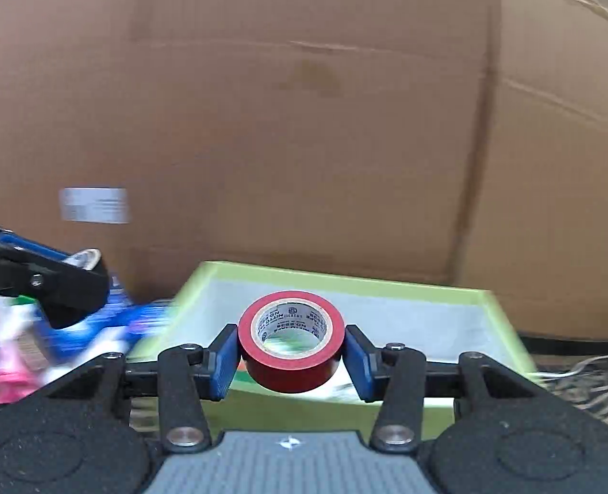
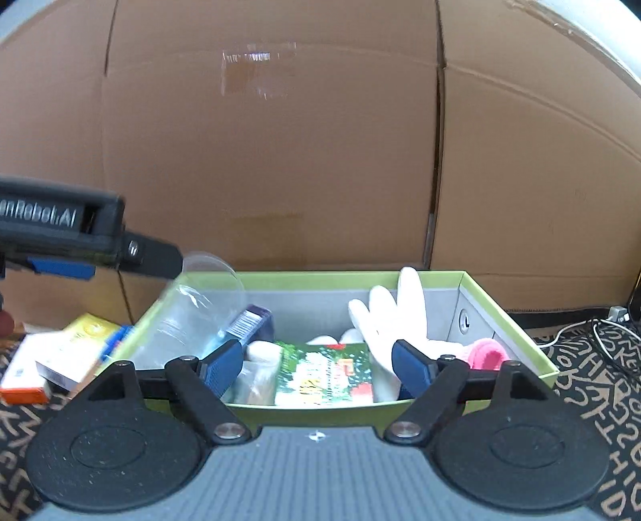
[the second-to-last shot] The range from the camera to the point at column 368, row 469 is 44 mm.
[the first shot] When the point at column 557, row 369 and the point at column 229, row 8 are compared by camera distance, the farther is the point at column 557, row 369.
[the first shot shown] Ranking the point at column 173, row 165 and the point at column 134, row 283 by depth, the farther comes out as the point at column 134, row 283.
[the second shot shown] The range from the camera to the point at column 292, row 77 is 224 mm.
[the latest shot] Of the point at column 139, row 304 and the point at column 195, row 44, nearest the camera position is the point at column 195, row 44.
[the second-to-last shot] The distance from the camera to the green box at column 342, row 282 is 336 mm.
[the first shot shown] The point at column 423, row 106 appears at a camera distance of 294 mm.
